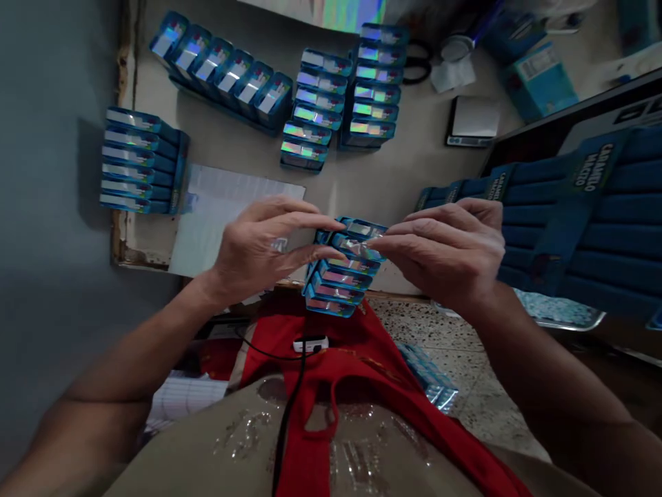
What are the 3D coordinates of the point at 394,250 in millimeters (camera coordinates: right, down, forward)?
(50, 2, 184)

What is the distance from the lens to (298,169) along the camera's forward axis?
0.47 m

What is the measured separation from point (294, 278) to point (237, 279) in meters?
0.38

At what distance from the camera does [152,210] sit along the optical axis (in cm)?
37.3

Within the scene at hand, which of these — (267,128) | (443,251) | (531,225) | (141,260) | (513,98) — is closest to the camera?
(443,251)

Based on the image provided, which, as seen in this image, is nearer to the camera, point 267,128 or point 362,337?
point 267,128

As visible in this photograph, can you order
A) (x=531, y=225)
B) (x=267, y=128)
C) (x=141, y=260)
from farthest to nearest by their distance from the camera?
(x=141, y=260)
(x=267, y=128)
(x=531, y=225)

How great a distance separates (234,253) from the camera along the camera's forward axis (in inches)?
6.45

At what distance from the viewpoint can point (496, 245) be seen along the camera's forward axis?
0.17 metres

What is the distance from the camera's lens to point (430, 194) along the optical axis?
0.52 metres

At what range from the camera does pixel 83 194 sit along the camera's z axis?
0.36 metres

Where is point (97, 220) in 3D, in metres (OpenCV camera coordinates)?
(-0.471, -0.076, 0.395)

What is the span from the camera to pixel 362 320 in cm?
55.7

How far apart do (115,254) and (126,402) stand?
41.8cm

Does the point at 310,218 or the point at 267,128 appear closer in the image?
the point at 310,218

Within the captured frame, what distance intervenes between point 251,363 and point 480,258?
1.509ft

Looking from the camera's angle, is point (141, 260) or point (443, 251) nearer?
point (443, 251)

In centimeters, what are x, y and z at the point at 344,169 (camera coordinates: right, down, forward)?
(2.7, -22.9, 49.6)

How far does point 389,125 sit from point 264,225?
15.46 inches

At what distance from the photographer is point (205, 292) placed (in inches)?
7.35

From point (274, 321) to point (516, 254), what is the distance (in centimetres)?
53.3

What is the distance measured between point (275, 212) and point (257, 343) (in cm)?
44.9

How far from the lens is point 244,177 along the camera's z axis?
460 mm
